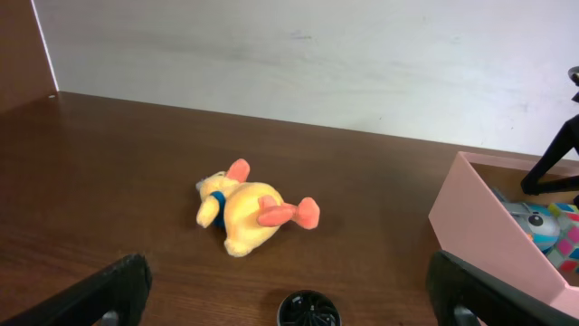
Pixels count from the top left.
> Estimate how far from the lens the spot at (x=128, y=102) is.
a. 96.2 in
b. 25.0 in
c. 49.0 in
b.
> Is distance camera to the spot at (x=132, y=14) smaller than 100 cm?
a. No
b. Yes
b.
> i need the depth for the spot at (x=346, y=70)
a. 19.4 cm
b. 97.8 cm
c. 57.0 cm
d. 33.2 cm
c.
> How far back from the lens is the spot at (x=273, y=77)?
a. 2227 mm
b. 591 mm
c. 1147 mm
b.
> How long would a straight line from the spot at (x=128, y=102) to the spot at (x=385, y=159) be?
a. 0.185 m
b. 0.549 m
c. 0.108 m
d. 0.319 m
b.
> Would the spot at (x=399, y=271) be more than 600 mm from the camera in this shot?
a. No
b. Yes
a.
